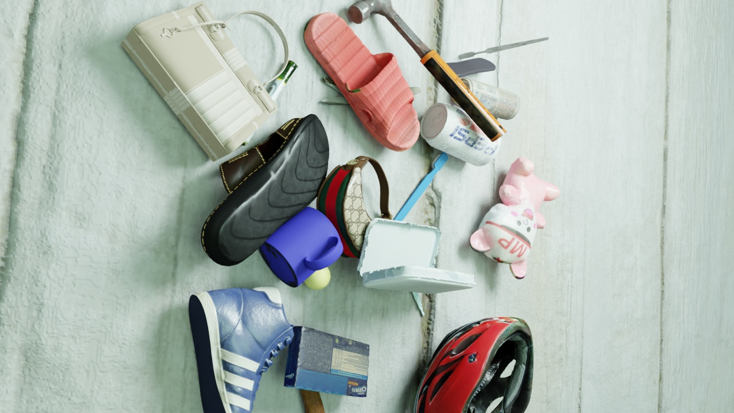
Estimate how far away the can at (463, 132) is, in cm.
92.0
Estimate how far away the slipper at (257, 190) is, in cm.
70.9
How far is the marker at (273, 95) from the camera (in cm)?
74.0
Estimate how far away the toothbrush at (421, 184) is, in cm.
91.0
